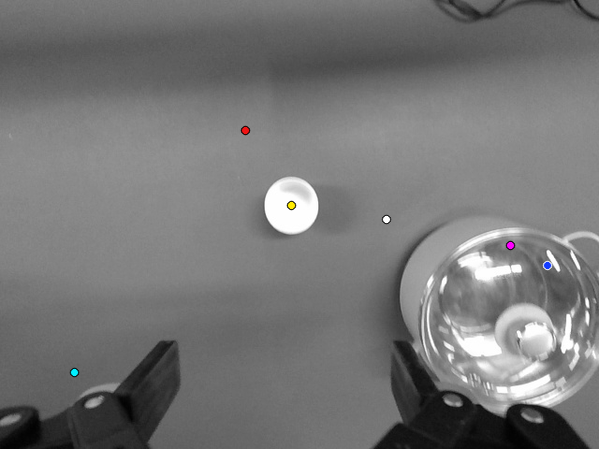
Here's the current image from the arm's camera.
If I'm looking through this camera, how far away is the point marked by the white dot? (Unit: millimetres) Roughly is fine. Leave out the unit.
591

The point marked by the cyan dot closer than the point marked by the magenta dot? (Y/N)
N

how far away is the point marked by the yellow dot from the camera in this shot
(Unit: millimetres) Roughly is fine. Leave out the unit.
530

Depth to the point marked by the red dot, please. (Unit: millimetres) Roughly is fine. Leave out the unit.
582

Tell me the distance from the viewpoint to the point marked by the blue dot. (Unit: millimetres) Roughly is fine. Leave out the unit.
521

